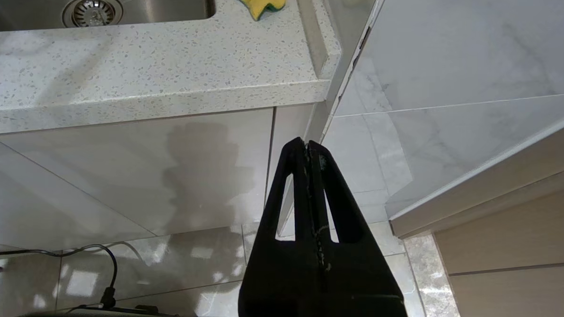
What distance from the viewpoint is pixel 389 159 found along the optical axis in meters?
0.549

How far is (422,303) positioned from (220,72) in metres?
1.072

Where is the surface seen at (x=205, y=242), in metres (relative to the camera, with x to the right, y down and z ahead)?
(-0.258, 0.284, 1.003)

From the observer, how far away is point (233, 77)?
31.7 centimetres

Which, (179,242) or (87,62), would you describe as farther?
(179,242)

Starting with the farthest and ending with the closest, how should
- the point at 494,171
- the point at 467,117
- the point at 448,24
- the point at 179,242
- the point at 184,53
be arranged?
the point at 179,242 → the point at 494,171 → the point at 467,117 → the point at 184,53 → the point at 448,24

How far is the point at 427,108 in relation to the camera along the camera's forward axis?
1.294 feet

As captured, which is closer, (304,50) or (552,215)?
(304,50)

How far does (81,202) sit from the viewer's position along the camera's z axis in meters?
0.591

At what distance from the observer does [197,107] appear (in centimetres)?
32.7

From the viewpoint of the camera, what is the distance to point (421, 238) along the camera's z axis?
1093mm

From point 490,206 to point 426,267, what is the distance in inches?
17.26

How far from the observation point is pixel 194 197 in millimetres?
666

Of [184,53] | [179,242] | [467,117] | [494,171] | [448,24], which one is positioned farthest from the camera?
[179,242]

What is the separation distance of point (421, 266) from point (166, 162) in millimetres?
972

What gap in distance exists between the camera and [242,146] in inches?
18.67

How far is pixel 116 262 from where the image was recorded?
956mm

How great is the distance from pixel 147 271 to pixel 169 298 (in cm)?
11.2

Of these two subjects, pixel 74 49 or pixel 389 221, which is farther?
pixel 389 221

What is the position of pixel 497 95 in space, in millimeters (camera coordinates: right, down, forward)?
(274, -81, 388)

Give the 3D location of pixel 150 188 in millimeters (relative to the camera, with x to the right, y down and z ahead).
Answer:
(-253, 57, 572)

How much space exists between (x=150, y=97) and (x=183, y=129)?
0.096 m
